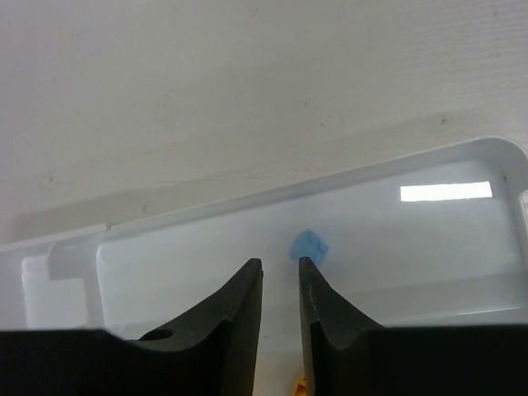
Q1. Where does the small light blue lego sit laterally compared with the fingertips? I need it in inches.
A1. right: 0.5 inches

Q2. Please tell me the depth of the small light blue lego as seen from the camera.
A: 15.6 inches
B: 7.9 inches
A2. B

